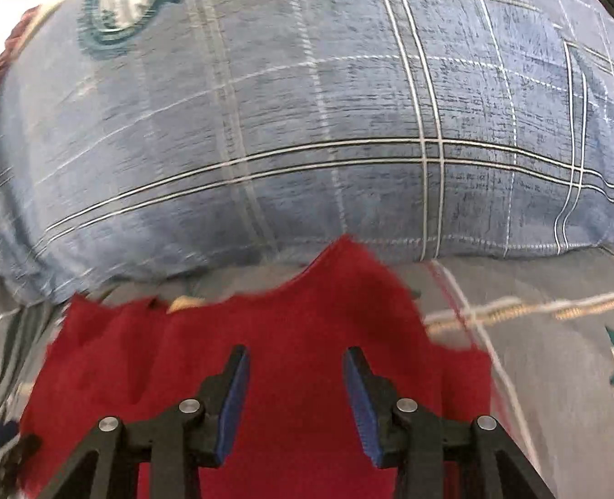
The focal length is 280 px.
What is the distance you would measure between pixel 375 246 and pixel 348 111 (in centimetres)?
11.7

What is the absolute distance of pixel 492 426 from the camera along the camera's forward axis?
0.057 m

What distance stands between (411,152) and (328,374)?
0.547ft

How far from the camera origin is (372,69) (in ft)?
0.574

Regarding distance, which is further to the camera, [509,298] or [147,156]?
[147,156]

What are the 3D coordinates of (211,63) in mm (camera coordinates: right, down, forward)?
(-77, -159, 187)

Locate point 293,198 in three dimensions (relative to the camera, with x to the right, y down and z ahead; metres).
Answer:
(-0.011, -0.042, 0.228)

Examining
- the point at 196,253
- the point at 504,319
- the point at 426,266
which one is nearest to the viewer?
the point at 504,319

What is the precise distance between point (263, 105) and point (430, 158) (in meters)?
0.134

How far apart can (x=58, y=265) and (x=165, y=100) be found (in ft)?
1.027

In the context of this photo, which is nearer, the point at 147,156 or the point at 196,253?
the point at 147,156

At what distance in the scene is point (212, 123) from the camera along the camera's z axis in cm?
20.7

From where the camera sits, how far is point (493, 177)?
0.617ft

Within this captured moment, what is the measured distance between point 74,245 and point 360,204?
0.343m

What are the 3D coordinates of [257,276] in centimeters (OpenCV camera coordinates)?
(-4.7, 2.6, 26.1)

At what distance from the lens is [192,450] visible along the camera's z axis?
0.178ft

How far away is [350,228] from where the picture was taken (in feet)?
0.781

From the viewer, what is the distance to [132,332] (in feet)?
0.602

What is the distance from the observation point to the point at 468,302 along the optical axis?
0.185m

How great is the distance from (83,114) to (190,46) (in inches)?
5.91

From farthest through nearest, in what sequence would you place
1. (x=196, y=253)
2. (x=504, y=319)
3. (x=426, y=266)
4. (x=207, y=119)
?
(x=196, y=253) > (x=426, y=266) > (x=207, y=119) > (x=504, y=319)

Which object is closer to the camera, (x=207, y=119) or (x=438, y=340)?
(x=438, y=340)

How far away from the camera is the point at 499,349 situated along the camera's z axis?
0.479 feet
